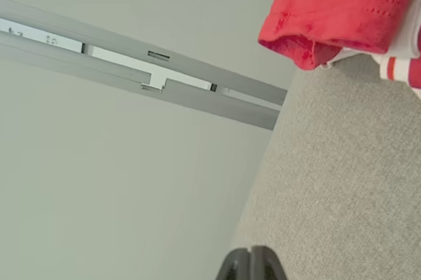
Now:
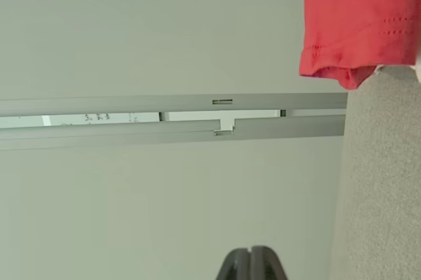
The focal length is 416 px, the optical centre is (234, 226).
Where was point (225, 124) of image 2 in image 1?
[155, 81]
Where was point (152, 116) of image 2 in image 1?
[74, 45]
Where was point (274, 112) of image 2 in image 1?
[206, 84]
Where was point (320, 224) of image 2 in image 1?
[224, 209]
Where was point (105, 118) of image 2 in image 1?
[23, 31]
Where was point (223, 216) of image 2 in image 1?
[128, 175]
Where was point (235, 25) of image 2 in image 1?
out of view
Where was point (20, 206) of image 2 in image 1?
out of view
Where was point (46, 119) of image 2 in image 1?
out of view
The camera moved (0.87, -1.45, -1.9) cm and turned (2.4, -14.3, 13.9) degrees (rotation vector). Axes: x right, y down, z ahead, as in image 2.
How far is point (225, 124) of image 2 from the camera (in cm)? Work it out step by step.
Match in image 1: (155, 81)
Lens distortion: small
Without the rotation = (155, 81) rotated by (-2.4, 14.3, -13.9) degrees = (230, 113)
Shift in y = 113 - 124 = -11 px
Pixels from centre = 113 - 226 = -113 px
Depth = (focal length × move down - pixels from centre × move ahead) / shift = (416 × (-1.45) - (-113) × (-1.9)) / (-11) = (-603.2 - 214.7) / (-11) = -817.9 / (-11) = 74.4 cm
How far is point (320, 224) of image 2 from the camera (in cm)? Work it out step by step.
Match in image 1: (224, 209)
Lens distortion: small
Without the rotation = (224, 209) rotated by (-2.4, 14.3, -13.9) degrees = (327, 216)
Shift in y = 216 - 224 = -8 px, too small to triangulate
Depth ≈ 83.8 cm
